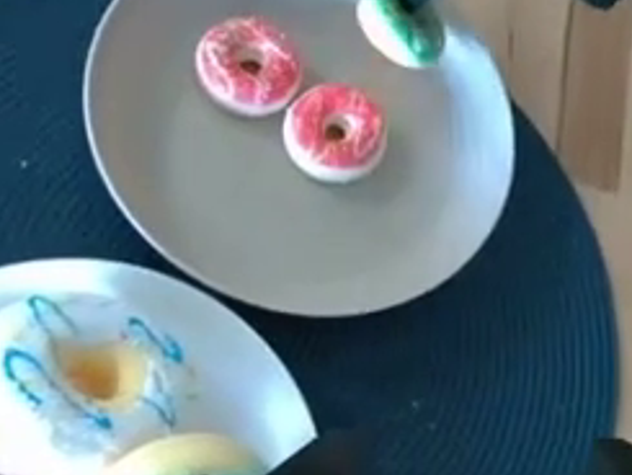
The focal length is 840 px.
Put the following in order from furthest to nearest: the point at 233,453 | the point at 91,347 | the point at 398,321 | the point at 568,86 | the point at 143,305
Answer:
the point at 568,86 → the point at 398,321 → the point at 143,305 → the point at 91,347 → the point at 233,453

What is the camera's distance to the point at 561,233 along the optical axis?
437 millimetres

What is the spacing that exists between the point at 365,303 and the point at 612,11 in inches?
10.43

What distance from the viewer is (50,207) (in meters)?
0.390

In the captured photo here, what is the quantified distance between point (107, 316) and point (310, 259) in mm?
98

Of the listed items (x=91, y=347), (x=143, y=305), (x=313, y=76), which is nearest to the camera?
(x=91, y=347)

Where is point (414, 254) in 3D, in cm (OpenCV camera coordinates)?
(4.8, 0.8, 40.0)

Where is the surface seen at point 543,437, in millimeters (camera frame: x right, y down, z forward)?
(111, 97, 392)

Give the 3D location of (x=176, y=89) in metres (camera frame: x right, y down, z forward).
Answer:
(-0.064, -0.068, 0.414)

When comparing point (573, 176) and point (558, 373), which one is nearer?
point (558, 373)

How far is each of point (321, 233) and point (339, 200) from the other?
0.021 meters

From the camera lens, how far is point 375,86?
1.448 ft

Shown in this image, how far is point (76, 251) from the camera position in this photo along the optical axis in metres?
0.383

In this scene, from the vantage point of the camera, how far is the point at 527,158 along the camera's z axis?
0.451m

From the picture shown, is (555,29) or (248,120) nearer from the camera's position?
(248,120)

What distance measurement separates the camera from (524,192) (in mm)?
443

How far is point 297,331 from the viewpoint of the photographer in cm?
39.0

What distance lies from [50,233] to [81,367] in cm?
8.5

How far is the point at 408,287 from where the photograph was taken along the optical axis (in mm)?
377

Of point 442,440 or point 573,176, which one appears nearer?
point 442,440

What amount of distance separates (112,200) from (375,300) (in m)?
0.128

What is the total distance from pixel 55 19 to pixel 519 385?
283 mm

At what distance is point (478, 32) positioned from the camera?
477 mm
